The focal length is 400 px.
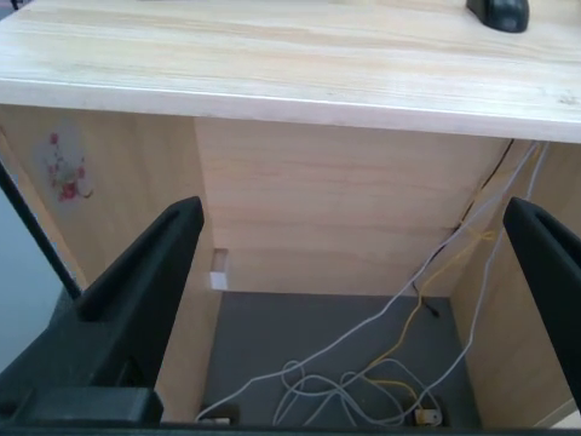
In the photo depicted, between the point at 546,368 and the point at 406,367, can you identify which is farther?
the point at 406,367

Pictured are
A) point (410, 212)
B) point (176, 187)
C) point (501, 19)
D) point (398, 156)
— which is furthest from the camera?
point (410, 212)

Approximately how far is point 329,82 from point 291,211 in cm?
75.5

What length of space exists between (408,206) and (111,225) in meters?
0.711

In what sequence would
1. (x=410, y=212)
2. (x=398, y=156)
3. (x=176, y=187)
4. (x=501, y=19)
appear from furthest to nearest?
1. (x=410, y=212)
2. (x=398, y=156)
3. (x=176, y=187)
4. (x=501, y=19)

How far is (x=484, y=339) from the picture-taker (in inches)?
40.42

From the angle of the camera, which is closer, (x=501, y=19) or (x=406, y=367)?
(x=501, y=19)

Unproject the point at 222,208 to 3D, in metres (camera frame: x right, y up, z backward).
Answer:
(-0.169, 0.022, -1.026)

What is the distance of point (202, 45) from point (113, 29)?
75 mm

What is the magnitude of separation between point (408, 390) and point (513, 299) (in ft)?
1.260

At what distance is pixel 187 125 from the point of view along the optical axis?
0.812 metres

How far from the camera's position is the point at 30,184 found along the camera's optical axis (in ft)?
1.194

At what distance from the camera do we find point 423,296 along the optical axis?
1248 millimetres

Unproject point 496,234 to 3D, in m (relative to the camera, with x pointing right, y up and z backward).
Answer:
(0.525, -0.042, -0.984)

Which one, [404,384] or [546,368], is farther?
[404,384]

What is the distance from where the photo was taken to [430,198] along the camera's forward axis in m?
0.975

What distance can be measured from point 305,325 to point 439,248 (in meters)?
0.450

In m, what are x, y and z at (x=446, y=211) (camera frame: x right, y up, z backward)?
(0.397, 0.017, -1.002)

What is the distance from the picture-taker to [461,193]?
37.69 inches

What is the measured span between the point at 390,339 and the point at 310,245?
14.71 inches

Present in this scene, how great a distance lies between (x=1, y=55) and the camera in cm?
28.7

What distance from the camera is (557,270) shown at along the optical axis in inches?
3.89

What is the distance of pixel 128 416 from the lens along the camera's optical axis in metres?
0.067
